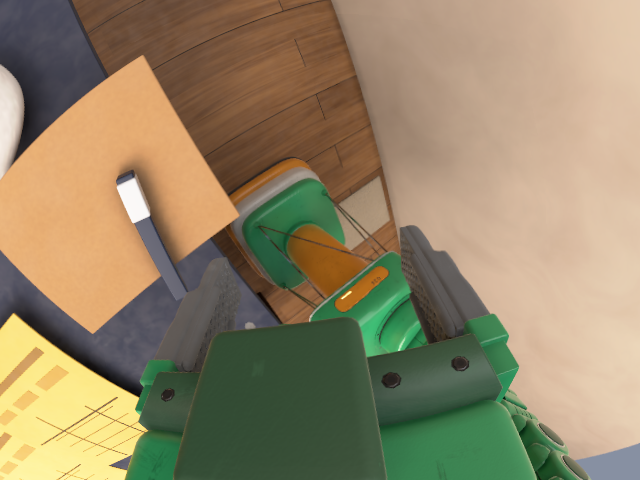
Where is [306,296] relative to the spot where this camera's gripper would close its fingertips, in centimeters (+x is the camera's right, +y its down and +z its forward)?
(-8.1, 33.7, 160.6)

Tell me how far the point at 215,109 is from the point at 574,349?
2005 millimetres

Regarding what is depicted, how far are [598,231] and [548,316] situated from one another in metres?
0.607

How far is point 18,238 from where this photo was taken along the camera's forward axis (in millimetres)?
174

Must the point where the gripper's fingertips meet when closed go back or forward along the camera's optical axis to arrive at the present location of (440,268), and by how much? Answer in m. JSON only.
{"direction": "back", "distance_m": 0.048}

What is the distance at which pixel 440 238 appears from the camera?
5.139 ft

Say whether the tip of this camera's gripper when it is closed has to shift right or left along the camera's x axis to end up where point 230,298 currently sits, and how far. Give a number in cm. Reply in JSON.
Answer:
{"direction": "left", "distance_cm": 4.5}

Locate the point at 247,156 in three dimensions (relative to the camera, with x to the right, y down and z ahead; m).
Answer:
(-0.313, -0.360, 1.184)

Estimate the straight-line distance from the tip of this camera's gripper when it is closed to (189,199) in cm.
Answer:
18.1

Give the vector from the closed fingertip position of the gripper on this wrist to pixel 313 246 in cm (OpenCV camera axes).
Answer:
(-2.0, 0.9, 82.8)

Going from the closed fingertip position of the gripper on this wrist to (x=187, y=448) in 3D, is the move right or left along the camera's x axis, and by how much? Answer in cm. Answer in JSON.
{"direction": "left", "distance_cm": 1.8}

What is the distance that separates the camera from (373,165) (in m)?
1.593

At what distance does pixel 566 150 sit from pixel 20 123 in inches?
48.62

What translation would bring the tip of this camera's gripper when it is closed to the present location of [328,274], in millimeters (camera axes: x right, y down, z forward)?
(29, 94, 731)

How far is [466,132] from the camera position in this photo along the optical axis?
3.181 feet

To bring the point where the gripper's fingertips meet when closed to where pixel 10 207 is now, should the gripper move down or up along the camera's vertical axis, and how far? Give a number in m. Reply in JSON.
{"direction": "up", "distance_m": 0.044}

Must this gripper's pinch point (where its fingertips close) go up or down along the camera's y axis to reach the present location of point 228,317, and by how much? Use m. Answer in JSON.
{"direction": "down", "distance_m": 0.027}

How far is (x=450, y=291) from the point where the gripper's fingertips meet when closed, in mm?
79

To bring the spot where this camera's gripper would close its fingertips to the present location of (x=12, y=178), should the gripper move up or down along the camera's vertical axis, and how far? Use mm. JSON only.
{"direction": "up", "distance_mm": 70}

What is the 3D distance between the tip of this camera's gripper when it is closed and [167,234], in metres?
0.196
